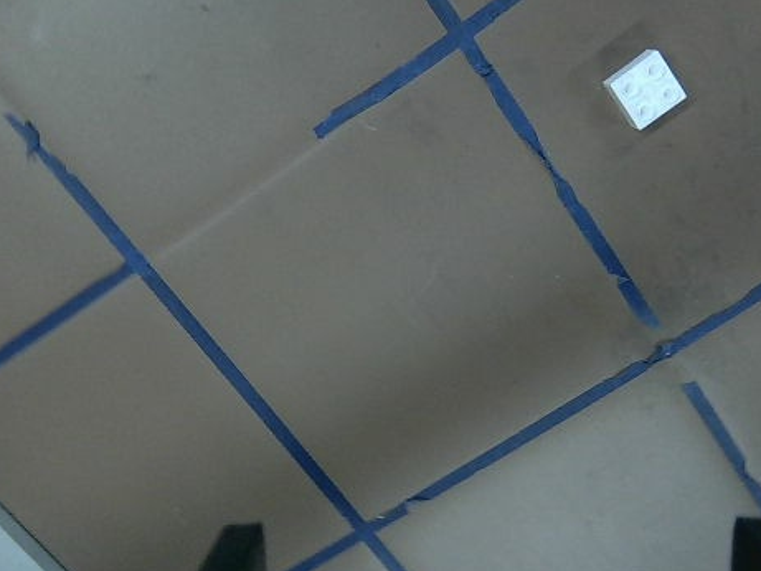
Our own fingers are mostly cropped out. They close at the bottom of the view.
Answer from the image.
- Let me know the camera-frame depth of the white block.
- That's 43.1 centimetres.
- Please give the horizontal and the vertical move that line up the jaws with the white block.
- Translate 10.4 centimetres right and 13.1 centimetres up.
